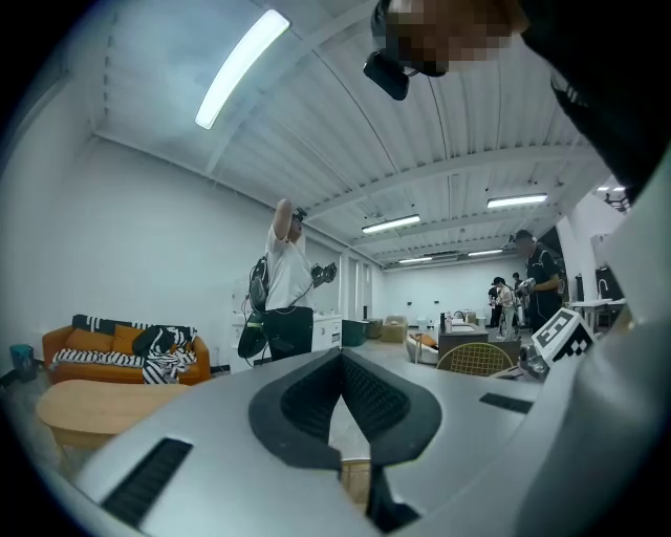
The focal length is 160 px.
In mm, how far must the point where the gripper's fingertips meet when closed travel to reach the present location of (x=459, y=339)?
1673

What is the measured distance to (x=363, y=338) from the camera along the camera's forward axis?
3704 millimetres

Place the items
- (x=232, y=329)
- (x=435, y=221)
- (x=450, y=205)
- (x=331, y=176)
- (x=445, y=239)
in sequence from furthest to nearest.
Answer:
1. (x=445, y=239)
2. (x=435, y=221)
3. (x=450, y=205)
4. (x=331, y=176)
5. (x=232, y=329)

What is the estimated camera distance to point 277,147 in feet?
5.38

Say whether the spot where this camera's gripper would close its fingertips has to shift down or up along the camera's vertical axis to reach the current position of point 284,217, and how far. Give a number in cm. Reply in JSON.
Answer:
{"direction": "up", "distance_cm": 40.7}

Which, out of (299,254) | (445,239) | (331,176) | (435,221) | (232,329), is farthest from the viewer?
(445,239)

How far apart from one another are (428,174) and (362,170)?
0.93m

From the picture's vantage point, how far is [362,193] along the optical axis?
238.1 cm

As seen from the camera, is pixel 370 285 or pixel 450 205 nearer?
pixel 450 205

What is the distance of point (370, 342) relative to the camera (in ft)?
13.03

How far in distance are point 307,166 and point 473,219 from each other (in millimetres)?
3622

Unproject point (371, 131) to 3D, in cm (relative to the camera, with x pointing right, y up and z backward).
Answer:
(37.5, 157.1, -144.0)

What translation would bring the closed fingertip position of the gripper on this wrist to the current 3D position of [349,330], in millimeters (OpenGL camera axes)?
(251, -1392, -3465)

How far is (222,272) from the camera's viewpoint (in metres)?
1.99

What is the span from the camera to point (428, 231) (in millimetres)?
3465

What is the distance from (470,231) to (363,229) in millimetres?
3132

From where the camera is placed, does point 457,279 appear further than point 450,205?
Yes

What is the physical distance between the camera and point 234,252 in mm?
2154

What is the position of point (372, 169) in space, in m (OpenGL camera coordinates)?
(0.491, 1.449, -2.032)

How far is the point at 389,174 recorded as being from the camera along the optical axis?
210.5cm

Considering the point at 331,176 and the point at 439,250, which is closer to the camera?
the point at 331,176

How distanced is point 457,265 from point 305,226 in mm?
4928

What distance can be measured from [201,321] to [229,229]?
1.39m

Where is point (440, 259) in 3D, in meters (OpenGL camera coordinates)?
(3.376, 0.333, -4.695)

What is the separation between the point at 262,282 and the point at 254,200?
210.4 cm

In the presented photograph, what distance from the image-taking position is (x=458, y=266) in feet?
14.91

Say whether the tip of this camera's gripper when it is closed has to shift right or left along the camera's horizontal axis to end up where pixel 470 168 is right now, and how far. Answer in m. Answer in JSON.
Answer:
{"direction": "right", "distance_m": 1.718}
